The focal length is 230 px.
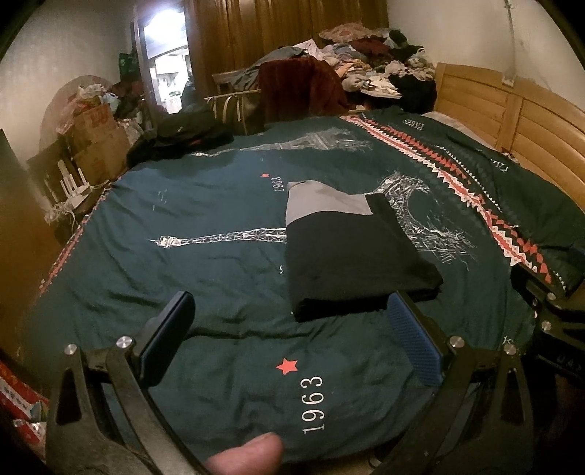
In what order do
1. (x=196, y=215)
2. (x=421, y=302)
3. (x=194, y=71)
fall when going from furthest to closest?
(x=194, y=71), (x=196, y=215), (x=421, y=302)

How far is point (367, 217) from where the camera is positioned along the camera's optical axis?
448 millimetres

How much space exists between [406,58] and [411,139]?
92.8 centimetres

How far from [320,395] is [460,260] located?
0.367m

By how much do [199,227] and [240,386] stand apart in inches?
14.50

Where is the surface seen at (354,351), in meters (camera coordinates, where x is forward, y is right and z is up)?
(0.271, 0.091, -0.163)

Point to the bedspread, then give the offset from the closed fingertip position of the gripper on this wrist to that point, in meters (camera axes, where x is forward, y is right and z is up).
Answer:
[205,278], offset (0.252, -0.151, -0.046)

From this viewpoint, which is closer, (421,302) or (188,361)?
(188,361)

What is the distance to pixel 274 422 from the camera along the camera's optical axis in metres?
0.204

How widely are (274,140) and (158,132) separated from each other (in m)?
0.560

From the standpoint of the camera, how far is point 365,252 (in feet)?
1.218

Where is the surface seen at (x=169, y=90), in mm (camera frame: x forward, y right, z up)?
(3603, -2563, 3081)

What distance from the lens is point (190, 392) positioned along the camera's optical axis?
0.747 feet

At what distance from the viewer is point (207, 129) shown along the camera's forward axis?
87.2cm

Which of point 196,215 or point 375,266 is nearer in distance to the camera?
point 375,266

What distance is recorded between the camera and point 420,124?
0.880 meters

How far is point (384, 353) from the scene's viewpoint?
0.262 meters

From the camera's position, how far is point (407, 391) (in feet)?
0.693

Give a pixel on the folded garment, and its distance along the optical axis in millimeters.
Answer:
[351, 256], 366 millimeters
